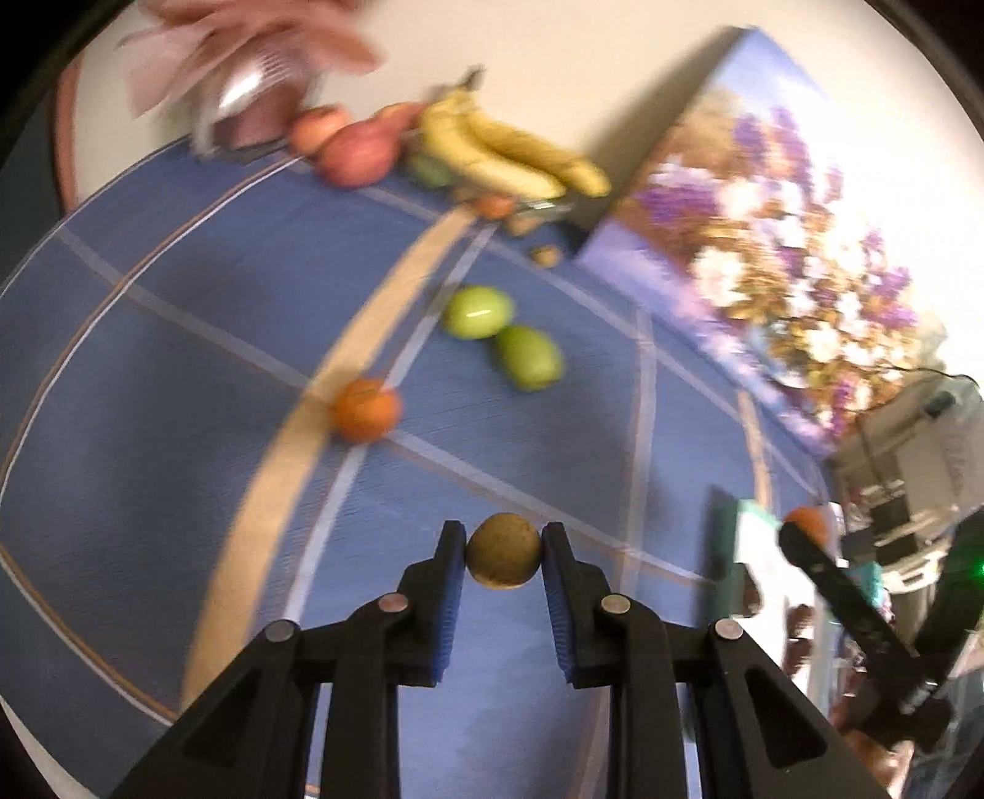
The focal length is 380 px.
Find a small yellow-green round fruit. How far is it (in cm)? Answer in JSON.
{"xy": [503, 547], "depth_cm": 11.2}
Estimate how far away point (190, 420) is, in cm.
16.3
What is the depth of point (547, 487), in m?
0.248
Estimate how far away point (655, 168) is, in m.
0.300
